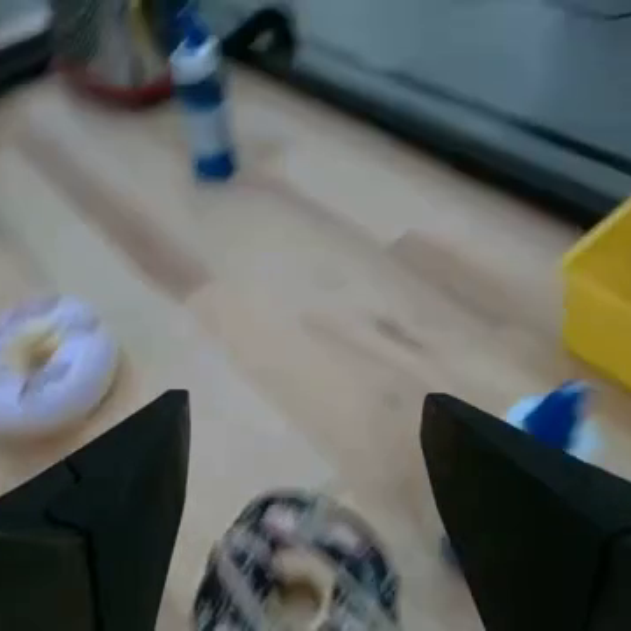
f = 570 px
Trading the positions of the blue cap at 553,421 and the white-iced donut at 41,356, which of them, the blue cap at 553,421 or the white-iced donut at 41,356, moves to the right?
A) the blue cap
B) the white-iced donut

B)

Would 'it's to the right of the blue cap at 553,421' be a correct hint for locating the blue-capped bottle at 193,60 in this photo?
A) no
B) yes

A)

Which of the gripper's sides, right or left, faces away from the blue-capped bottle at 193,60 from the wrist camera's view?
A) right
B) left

A)

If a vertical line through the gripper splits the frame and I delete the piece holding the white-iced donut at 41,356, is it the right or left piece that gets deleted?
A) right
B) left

B)

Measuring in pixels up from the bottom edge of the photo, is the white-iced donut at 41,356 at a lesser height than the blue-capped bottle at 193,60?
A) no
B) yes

B)

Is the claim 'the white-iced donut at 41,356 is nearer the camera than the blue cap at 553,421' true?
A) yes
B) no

B)

